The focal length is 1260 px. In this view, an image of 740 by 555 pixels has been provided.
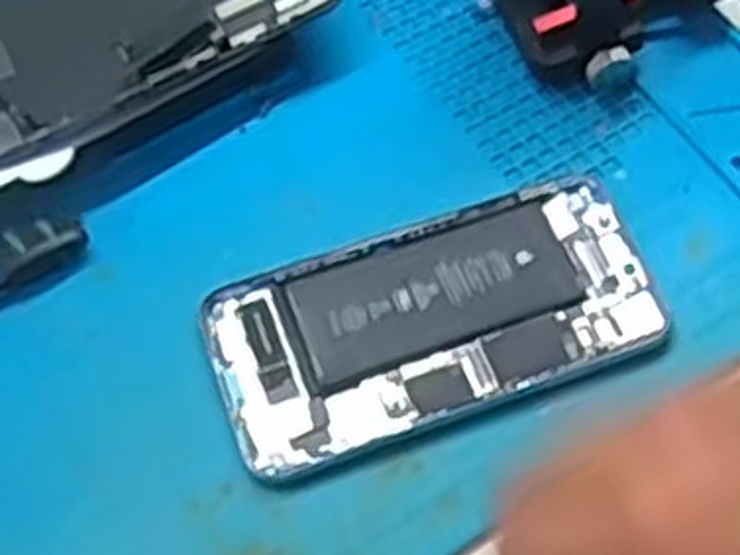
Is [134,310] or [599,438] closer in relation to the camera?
[599,438]

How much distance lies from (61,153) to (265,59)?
0.09 meters

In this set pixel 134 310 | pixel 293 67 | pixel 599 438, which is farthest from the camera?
pixel 293 67

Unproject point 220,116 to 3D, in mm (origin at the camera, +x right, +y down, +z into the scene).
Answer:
(-54, -59, 477)

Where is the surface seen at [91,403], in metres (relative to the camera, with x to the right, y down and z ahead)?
(-0.089, 0.041, 0.424)

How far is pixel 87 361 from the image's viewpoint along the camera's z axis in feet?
1.41

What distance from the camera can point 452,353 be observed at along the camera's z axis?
0.42 m

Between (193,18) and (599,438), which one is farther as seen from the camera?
(193,18)

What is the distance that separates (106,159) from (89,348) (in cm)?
6.9

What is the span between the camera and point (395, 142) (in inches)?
18.63

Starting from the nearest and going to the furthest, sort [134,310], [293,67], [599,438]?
[599,438] < [134,310] < [293,67]

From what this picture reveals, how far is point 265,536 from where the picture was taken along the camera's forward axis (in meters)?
0.40

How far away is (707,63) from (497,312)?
0.457 ft

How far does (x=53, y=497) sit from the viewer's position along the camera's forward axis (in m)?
0.41

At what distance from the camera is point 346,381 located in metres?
0.42

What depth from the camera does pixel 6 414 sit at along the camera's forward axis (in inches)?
16.67

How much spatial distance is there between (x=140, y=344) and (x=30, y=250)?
0.05 m

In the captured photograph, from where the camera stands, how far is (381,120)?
47.9cm

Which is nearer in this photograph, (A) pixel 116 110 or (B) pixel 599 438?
(B) pixel 599 438

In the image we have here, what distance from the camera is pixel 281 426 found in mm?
411

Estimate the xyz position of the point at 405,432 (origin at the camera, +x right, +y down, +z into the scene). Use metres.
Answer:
(0.012, 0.050, 0.408)

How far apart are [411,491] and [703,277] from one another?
0.13 metres

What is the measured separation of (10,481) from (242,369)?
0.08m
